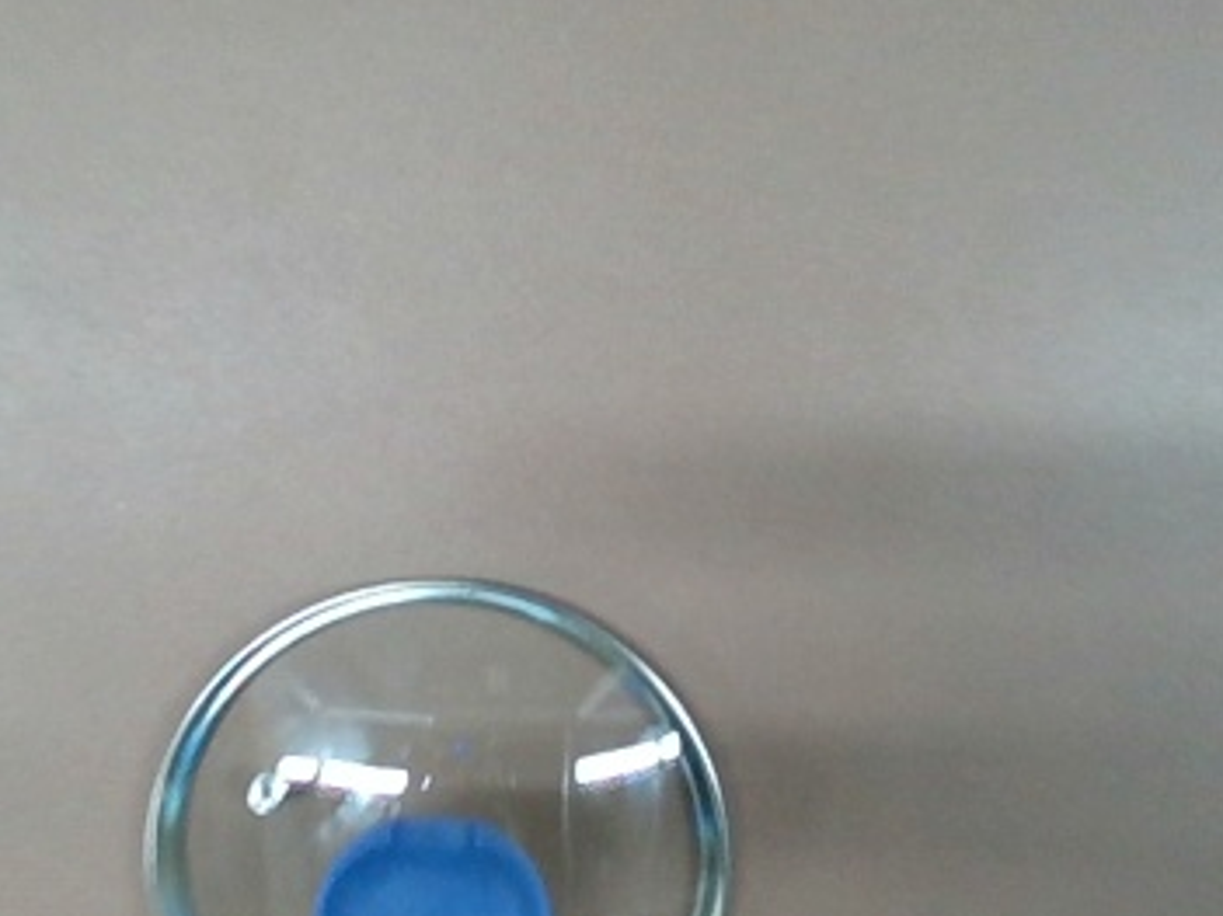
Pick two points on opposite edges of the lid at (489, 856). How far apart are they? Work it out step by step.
Actual span ≈ 17.3 cm
Endpoints: (148, 856), (726, 856)
Apparent span = 726 − 148 = 578 px
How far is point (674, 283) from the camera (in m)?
0.38
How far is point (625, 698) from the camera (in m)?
0.40
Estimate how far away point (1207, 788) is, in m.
0.39
